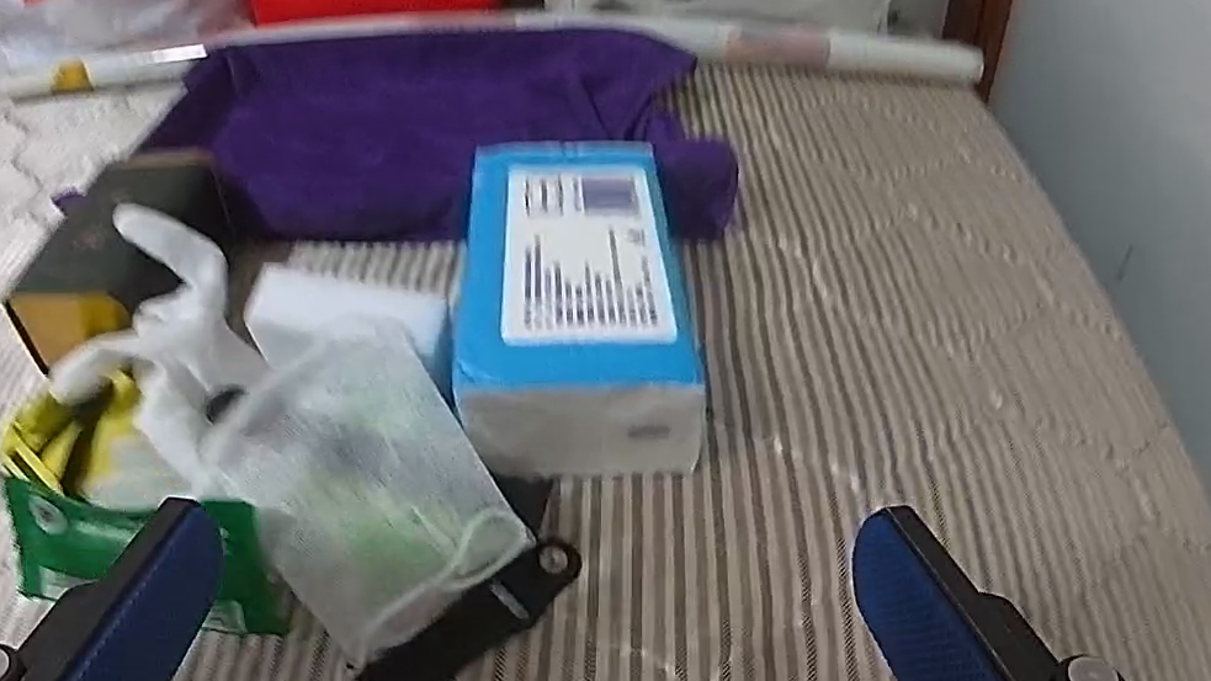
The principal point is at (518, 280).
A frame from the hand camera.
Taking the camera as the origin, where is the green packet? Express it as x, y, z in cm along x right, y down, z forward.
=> (-18.7, 9.9, 24.8)
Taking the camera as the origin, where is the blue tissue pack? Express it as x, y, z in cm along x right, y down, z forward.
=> (1.4, 2.9, 26.2)
